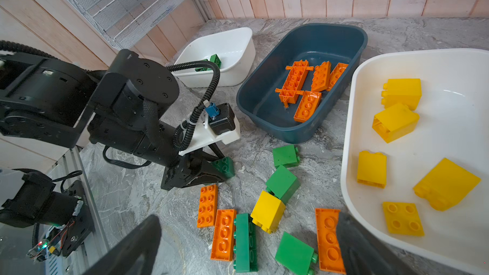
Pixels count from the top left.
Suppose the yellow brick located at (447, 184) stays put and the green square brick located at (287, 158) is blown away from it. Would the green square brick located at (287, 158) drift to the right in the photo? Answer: no
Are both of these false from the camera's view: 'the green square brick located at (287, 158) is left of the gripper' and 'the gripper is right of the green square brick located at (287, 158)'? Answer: yes
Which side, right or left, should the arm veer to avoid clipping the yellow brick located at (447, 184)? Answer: left
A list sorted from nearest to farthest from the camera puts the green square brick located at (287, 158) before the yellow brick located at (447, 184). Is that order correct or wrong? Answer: wrong
